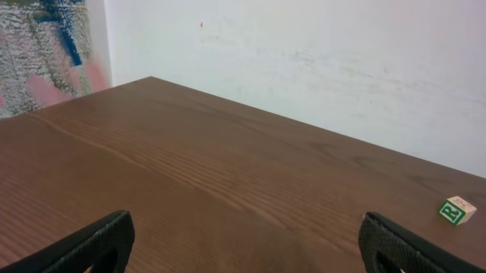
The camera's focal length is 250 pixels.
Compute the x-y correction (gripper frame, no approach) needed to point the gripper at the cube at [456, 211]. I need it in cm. The in-plane displacement from the gripper axis to the cube at [456, 211] amounts to 32 centimeters right and 19 centimeters down.
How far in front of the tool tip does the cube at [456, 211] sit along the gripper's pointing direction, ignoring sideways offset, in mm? To be level with the cube at [456, 211], the gripper must still advance 214 millimeters.
